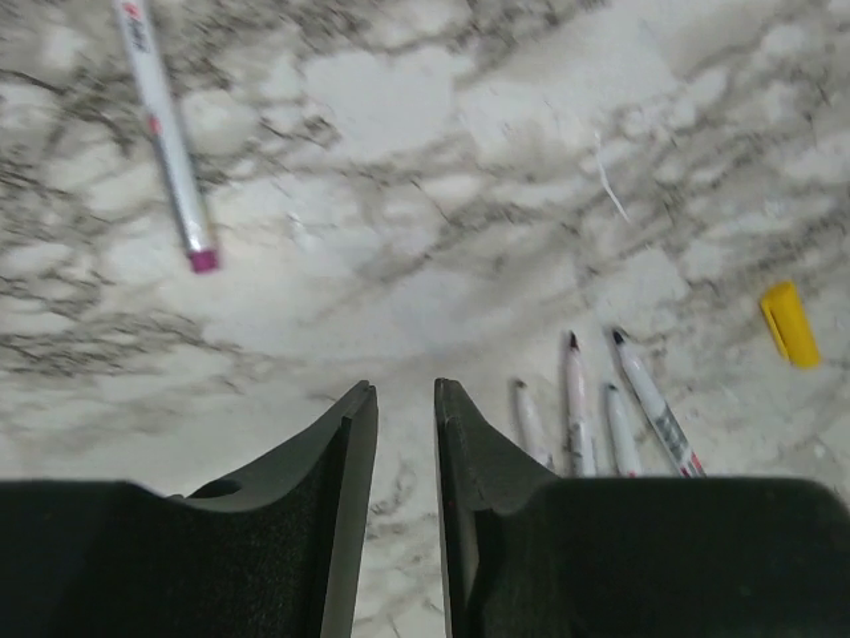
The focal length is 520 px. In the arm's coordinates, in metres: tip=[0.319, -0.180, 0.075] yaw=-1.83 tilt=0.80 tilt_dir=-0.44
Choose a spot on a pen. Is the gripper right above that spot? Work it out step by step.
Pen: at (142, 67)
Where the gripper would land: (383, 358)
Offset right in the picture ≈ -0.080 m
Offset up in the picture ≈ 0.103 m
Picture right, in the arm's axes = (cos(yaw), sin(yaw)) = (cos(-1.83), sin(-1.83)) = (-0.256, -0.967)
Picture up, in the arm's axes = (-sin(yaw), cos(yaw)) = (0.967, -0.256)
Move = offset right · picture right + offset up · picture up = -0.080 · (-0.256, -0.967) + 0.103 · (0.967, -0.256) = (0.120, 0.051) m
New position = tip + move = (0.319, -0.180) + (0.120, 0.051) = (0.439, -0.129) m
Length of the move = √(0.120² + 0.051²) = 0.130 m
Lined up (within 0.02 m)? 0.130 ≥ 0.02, so no
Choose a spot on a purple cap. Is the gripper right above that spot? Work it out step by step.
Purple cap: at (205, 262)
Where the gripper would land: (383, 358)
Offset right in the picture ≈ -0.064 m
Offset up in the picture ≈ 0.038 m
Picture right, in the arm's axes = (cos(yaw), sin(yaw)) = (cos(-1.83), sin(-1.83)) = (-0.256, -0.967)
Picture up, in the arm's axes = (-sin(yaw), cos(yaw)) = (0.967, -0.256)
Move = offset right · picture right + offset up · picture up = -0.064 · (-0.256, -0.967) + 0.038 · (0.967, -0.256) = (0.053, 0.052) m
New position = tip + move = (0.319, -0.180) + (0.053, 0.052) = (0.372, -0.128) m
Length of the move = √(0.053² + 0.052²) = 0.074 m
Lined up (within 0.02 m)? 0.074 ≥ 0.02, so no
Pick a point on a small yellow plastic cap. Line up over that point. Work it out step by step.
Small yellow plastic cap: at (784, 311)
Where the gripper would land: (383, 358)
Offset right in the picture ≈ 0.178 m
Offset up in the picture ≈ 0.016 m
Picture right, in the arm's axes = (cos(yaw), sin(yaw)) = (cos(-1.83), sin(-1.83)) = (-0.256, -0.967)
Picture up, in the arm's axes = (-sin(yaw), cos(yaw)) = (0.967, -0.256)
Move = offset right · picture right + offset up · picture up = 0.178 · (-0.256, -0.967) + 0.016 · (0.967, -0.256) = (-0.030, -0.176) m
New position = tip + move = (0.319, -0.180) + (-0.030, -0.176) = (0.289, -0.356) m
Length of the move = √((-0.030)² + (-0.176)²) = 0.179 m
Lined up already (within 0.02 m)? 0.179 ≥ 0.02, so no
